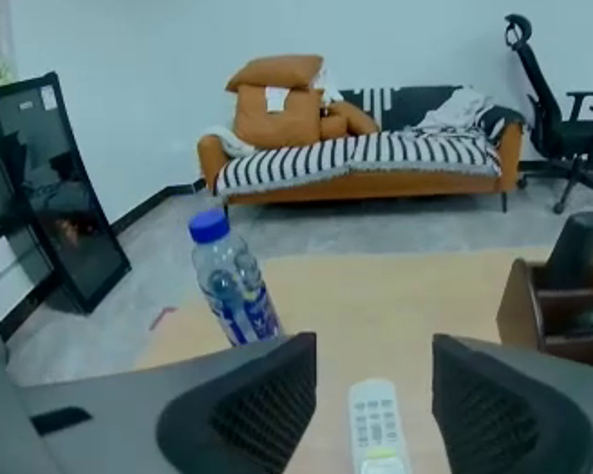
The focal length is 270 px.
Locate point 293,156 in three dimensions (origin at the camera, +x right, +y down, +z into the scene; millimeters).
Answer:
(-24, -422, 1421)

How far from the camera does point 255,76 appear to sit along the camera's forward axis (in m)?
1.488

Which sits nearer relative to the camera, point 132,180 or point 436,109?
point 436,109

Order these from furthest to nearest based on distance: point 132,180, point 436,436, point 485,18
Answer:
1. point 132,180
2. point 485,18
3. point 436,436

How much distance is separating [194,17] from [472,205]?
7.615 ft

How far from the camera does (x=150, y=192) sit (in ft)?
7.277

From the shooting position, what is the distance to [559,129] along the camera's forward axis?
0.939 metres

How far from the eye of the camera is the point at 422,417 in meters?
0.255

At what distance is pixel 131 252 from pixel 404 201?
5.637 feet

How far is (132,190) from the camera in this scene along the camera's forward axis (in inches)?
80.82

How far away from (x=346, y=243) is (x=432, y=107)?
103.9 centimetres

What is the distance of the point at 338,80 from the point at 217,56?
918 millimetres

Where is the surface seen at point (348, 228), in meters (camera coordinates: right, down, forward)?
(0.270, -0.041, 1.438)

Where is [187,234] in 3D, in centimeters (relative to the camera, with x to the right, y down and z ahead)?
(-69.1, -0.9, 175.6)

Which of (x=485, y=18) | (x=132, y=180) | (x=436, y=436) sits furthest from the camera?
(x=132, y=180)

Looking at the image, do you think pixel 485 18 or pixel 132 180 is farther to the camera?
pixel 132 180

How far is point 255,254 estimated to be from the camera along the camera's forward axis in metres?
1.423

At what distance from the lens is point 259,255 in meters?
1.399

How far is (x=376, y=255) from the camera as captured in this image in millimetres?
500

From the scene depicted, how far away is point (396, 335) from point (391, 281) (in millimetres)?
108

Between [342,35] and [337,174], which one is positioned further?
[342,35]

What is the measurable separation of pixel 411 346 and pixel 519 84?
1.955 metres

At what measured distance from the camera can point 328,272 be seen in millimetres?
496
